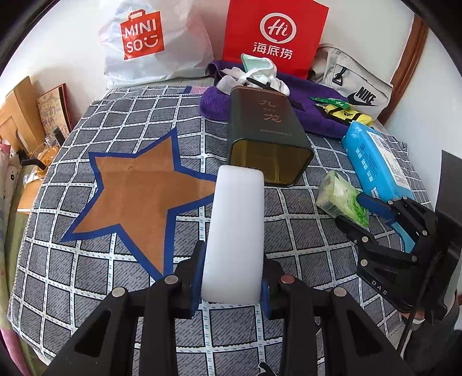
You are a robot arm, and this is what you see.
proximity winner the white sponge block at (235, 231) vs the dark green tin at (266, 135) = the white sponge block
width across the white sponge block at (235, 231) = 2.9 centimeters
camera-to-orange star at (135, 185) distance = 16.9 centimeters
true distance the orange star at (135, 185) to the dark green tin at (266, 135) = 14.0 centimeters
